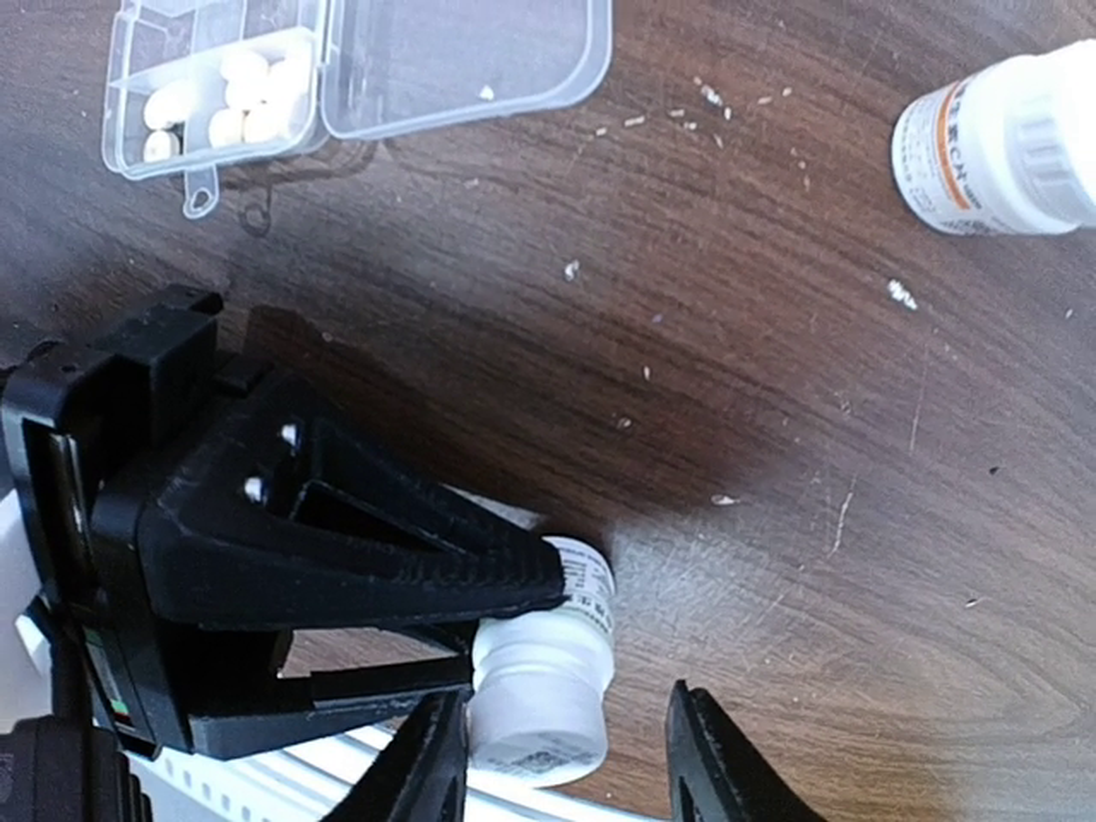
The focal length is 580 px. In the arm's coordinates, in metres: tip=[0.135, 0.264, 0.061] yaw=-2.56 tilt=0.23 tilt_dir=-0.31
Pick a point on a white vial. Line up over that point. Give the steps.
White vial: pixel (542, 663)
Spot straight below the gripper: (565, 718)
Gap right in the image ≈ -0.006 m
Gap up in the image ≈ 0.006 m
Image right, in the arm's axes = (cos(yaw), sin(yaw)) = (cos(-2.56), sin(-2.56)) = (-0.836, -0.549)
Image up, in the arm's axes = (-sin(yaw), cos(yaw)) = (0.549, -0.836)
Move = gap right × image right + gap up × image up = -0.006 × (-0.836, -0.549) + 0.006 × (0.549, -0.836) = (0.008, -0.002) m
New position = tip + move = (0.135, 0.264) + (0.008, -0.002) = (0.143, 0.262) m
Length of the move = √(0.008² + (-0.002)²) = 0.008 m
Lined up to begin with (within 0.02 m)? 0.008 < 0.02, so yes
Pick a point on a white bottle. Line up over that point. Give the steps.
White bottle: pixel (990, 153)
Spot straight below the gripper: (565, 718)
Gap right in the image ≈ 0.072 m
Gap up in the image ≈ 0.097 m
Image right, in the arm's axes = (cos(yaw), sin(yaw)) = (cos(-2.56), sin(-2.56)) = (-0.836, -0.549)
Image up, in the arm's axes = (-sin(yaw), cos(yaw)) = (0.549, -0.836)
Move = gap right × image right + gap up × image up = 0.072 × (-0.836, -0.549) + 0.097 × (0.549, -0.836) = (-0.007, -0.121) m
New position = tip + move = (0.135, 0.264) + (-0.007, -0.121) = (0.128, 0.143) m
Length of the move = √((-0.007)² + (-0.121)²) = 0.121 m
Lined up to begin with (within 0.02 m)? 0.121 ≥ 0.02, so no
